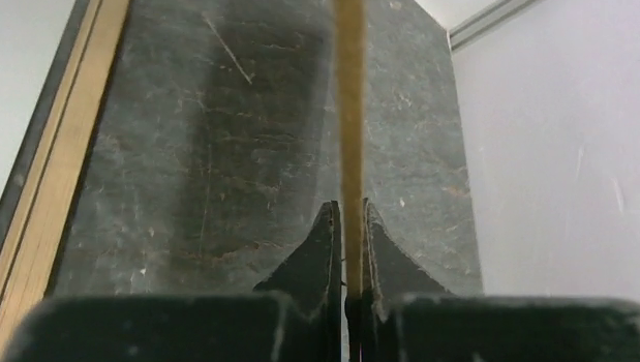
Query: What depth would a depth sensor at the camera report for the point at (501, 243) in cm?
Result: About 56.2cm
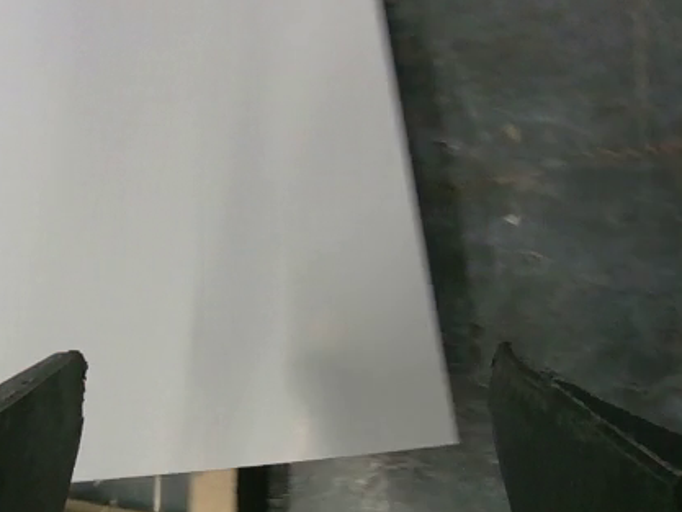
Query: What depth would a depth sensor at the camera report for the point at (2, 12) in cm?
Result: About 26.5cm
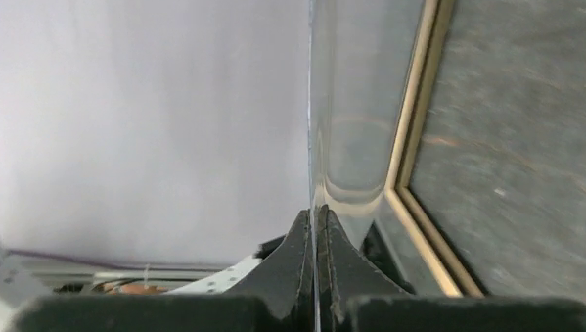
Query: What depth would a depth sensor at the camera report for the point at (551, 186) in cm?
Result: About 25.2cm
